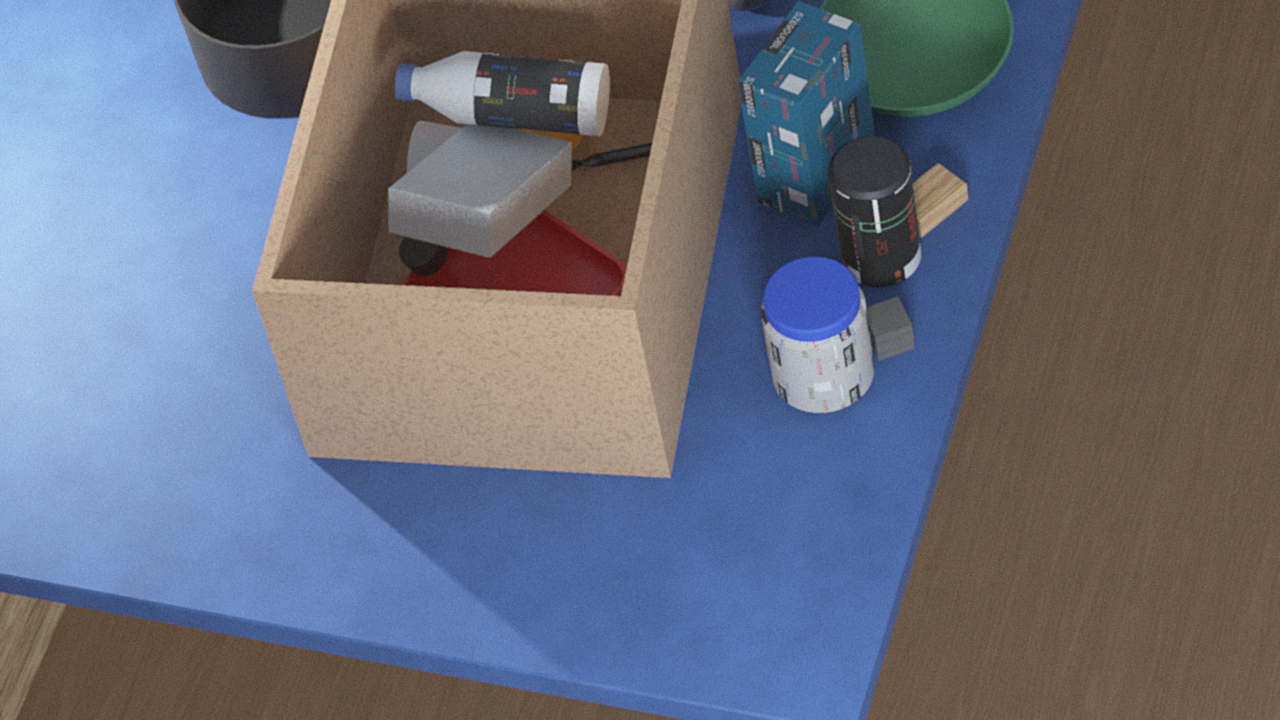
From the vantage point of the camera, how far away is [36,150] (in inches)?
137.01

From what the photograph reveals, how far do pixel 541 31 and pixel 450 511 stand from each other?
441 mm

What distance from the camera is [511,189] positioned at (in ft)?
10.440

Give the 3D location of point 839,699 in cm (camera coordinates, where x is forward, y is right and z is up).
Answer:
(303.6, 15.2, -25.8)

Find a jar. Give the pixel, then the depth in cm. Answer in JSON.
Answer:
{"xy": [817, 335], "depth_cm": 311.8}

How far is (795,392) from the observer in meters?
3.181

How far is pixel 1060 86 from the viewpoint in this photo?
14.397 feet

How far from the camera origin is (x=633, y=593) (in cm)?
311.9

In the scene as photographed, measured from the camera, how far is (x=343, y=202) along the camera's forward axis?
3.259m

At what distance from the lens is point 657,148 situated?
10.165ft

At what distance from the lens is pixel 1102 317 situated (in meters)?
4.191

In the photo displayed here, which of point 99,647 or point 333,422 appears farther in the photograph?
point 99,647

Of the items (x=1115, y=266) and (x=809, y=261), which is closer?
(x=809, y=261)

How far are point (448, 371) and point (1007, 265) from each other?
1.265 metres

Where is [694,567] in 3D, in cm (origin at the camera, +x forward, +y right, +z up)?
(312.6, 4.3, -16.2)

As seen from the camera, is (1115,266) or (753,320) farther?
(1115,266)

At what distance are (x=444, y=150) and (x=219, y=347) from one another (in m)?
0.262

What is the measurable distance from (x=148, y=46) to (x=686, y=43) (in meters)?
0.605
